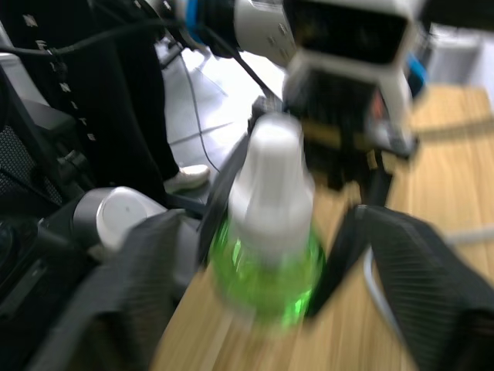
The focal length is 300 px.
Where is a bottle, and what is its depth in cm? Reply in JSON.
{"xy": [266, 254], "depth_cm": 10.3}
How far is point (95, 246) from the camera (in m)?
0.37
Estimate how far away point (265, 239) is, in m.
0.10
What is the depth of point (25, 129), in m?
0.48
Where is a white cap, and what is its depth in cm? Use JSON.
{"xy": [272, 193], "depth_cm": 8.9}
